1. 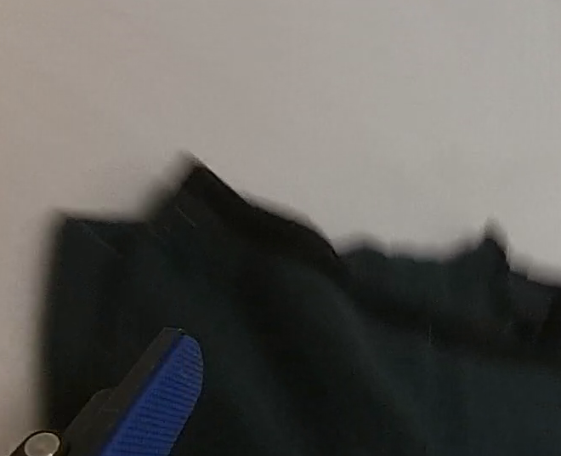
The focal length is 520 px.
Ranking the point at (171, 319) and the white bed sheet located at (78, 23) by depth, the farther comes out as the white bed sheet located at (78, 23).
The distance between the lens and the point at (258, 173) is 0.242 meters.
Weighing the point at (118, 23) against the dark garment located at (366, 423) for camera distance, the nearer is the dark garment located at (366, 423).
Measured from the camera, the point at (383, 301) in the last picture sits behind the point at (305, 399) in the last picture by 0.042 meters.
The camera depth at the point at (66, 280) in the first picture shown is 0.185 meters.
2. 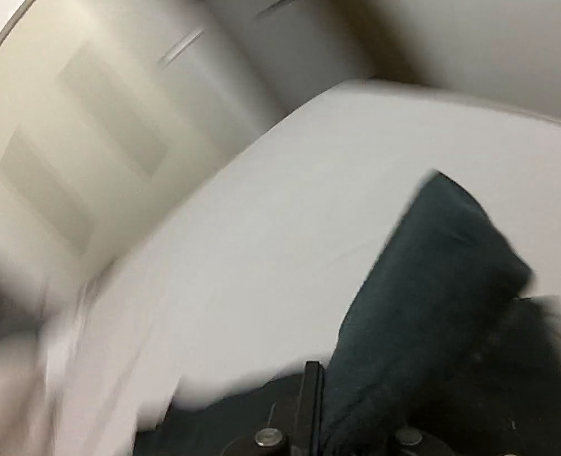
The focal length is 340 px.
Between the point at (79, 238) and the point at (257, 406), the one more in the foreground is the point at (257, 406).
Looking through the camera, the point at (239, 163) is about 1.128 meters away.
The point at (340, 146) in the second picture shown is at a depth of 0.618 meters.
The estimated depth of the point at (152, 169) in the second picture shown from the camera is 2.132 meters.
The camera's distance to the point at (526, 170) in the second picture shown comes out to 0.261 meters.
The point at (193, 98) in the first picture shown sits 0.241 meters from the camera.
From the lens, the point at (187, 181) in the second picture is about 2.214 meters away.
